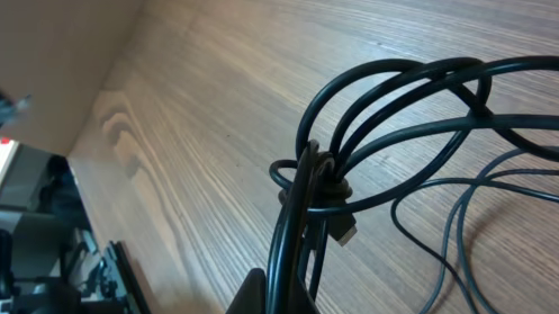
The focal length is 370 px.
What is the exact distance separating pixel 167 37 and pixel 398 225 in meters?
0.577

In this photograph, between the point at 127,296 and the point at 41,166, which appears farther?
the point at 41,166

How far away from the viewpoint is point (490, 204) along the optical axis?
0.273m

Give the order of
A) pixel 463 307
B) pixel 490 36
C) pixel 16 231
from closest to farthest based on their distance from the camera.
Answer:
pixel 463 307
pixel 490 36
pixel 16 231

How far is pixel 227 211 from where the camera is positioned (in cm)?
46.2

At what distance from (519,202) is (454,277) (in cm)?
7.2

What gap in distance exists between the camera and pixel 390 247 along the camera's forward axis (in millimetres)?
315

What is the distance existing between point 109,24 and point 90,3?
0.055 metres

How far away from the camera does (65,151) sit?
0.890m

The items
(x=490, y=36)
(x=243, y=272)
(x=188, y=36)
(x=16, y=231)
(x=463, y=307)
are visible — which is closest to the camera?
(x=463, y=307)

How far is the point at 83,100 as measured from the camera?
33.35 inches

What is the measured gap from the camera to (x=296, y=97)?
1.414 ft

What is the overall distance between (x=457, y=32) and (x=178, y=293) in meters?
0.446

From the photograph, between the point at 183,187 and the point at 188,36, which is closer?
the point at 183,187

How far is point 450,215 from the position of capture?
29.0 centimetres

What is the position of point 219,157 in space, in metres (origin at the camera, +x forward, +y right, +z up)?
(0.499, -0.082, 0.000)

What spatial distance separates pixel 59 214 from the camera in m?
2.141

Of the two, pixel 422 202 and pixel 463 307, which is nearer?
pixel 463 307

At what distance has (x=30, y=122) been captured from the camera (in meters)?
0.809

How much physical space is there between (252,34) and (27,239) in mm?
2632

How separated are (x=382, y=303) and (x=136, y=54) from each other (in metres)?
0.699

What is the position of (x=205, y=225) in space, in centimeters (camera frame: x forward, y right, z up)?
(48.4, -9.8, -9.1)

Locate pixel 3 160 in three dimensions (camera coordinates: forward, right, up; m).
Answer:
(1.761, -1.355, -0.017)
